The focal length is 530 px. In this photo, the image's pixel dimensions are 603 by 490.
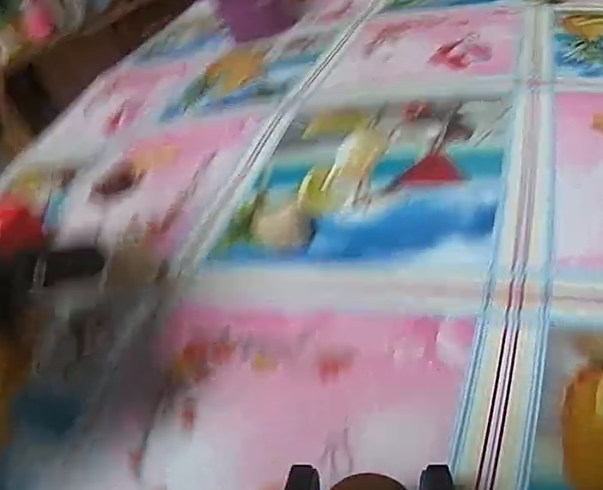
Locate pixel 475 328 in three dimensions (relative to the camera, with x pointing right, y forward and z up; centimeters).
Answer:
(5.5, 15.9, -2.5)

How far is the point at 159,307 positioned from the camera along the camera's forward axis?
0.225m

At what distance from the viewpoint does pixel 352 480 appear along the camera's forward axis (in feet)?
0.361

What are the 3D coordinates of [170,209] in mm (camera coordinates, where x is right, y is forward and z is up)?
(-72, 286, 21)

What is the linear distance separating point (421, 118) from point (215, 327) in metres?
0.149

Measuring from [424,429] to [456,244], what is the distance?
0.076 meters

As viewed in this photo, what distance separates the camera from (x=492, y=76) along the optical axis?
0.279 metres

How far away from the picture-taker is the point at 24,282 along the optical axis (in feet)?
0.432

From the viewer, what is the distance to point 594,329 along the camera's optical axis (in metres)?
0.143

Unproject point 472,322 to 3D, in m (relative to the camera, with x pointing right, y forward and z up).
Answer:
(0.054, 0.161, -0.024)

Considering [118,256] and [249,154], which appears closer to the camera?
[118,256]

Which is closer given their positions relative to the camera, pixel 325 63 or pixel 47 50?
pixel 325 63

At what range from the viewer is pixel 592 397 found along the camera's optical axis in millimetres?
127

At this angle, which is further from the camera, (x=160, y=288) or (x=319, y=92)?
(x=319, y=92)

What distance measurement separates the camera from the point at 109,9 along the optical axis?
149.2cm

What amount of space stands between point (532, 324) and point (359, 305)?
0.198 feet

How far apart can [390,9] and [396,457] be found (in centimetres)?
40.5

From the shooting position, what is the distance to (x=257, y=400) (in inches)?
6.62

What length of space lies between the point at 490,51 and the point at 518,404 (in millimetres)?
249

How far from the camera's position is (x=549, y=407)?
13.0cm

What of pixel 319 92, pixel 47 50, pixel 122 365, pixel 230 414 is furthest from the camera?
pixel 47 50

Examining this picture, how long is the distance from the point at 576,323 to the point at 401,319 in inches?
2.27

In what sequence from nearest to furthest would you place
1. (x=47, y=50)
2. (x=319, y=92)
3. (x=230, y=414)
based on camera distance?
(x=230, y=414), (x=319, y=92), (x=47, y=50)
